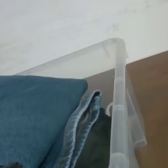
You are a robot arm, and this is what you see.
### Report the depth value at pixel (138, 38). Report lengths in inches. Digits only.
23.5

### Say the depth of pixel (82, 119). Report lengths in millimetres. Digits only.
285

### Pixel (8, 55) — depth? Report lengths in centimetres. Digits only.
68.4

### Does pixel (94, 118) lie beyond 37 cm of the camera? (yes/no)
No

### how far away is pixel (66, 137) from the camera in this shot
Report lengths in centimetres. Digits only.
27.1

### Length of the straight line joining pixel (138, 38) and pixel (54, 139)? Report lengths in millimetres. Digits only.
393

